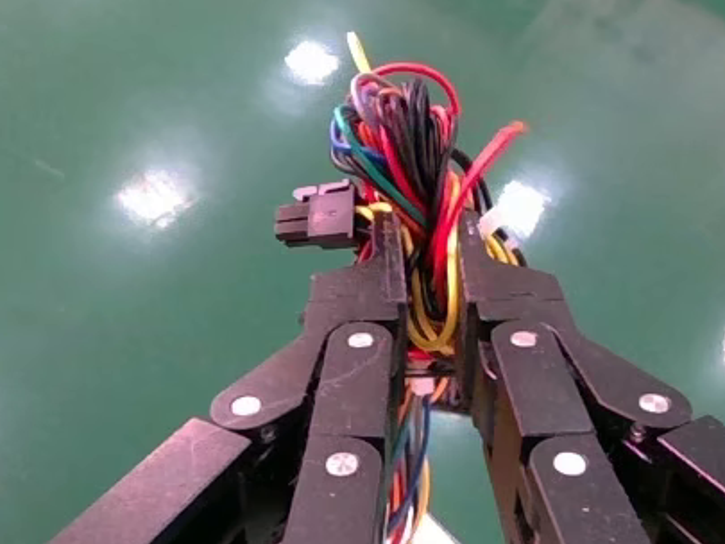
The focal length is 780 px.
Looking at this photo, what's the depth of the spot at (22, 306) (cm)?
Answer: 130
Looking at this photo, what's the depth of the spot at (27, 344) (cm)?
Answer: 127
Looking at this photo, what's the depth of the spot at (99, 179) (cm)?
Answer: 153
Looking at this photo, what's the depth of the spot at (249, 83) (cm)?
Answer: 191
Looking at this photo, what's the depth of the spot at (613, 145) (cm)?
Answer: 237
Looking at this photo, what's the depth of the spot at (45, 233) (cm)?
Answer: 141
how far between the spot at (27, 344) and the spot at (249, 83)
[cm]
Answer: 90
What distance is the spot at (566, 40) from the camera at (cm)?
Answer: 270
